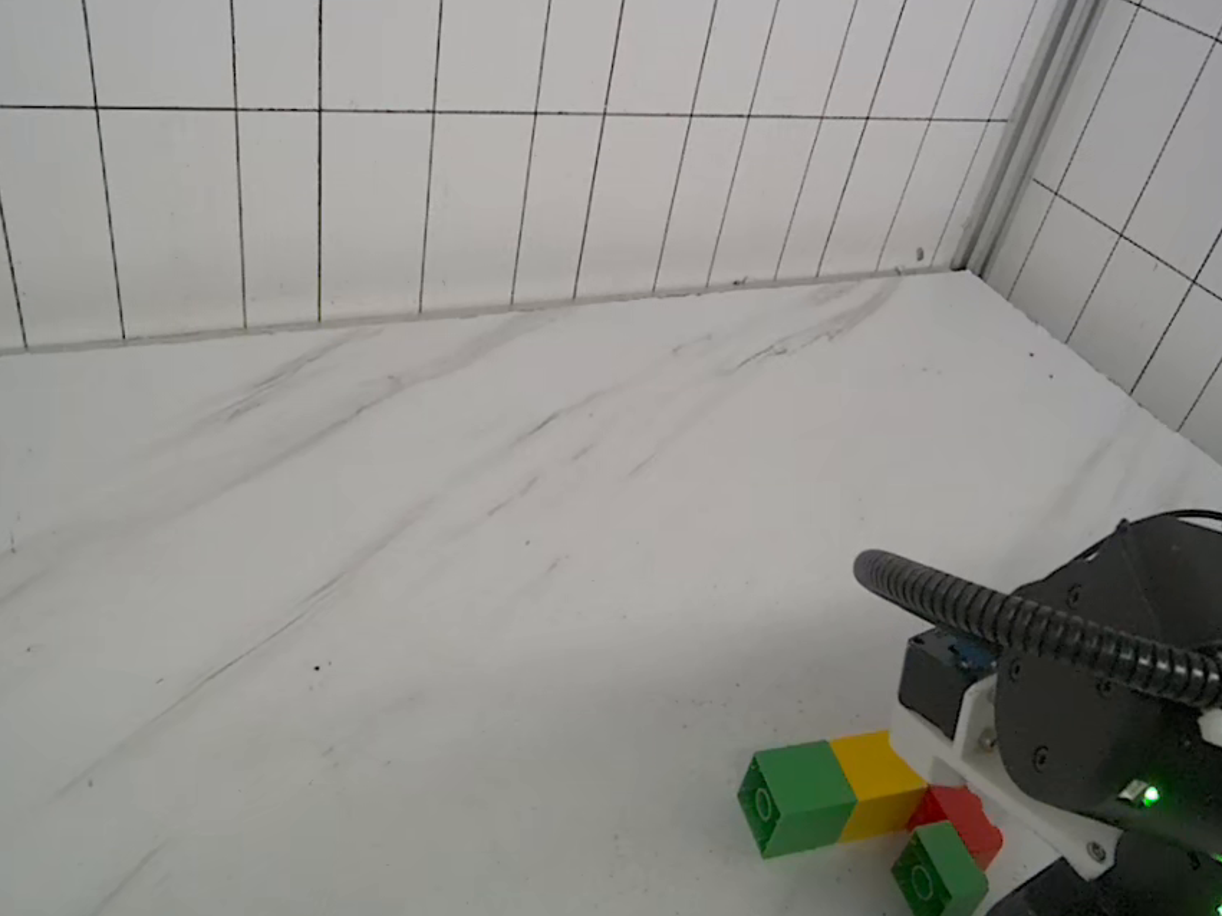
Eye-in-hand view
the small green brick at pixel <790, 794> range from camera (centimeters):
41.7
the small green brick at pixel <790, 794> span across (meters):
0.048
